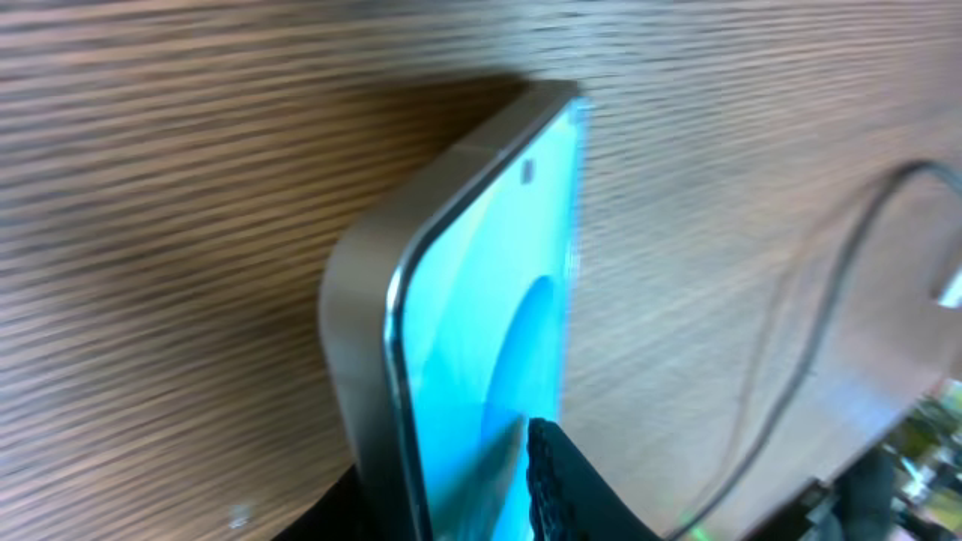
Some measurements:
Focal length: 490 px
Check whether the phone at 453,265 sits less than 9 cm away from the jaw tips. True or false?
true
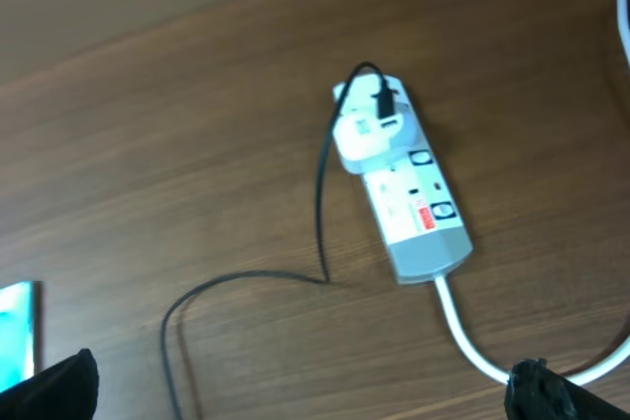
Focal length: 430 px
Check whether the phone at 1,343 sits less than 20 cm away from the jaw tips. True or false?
false
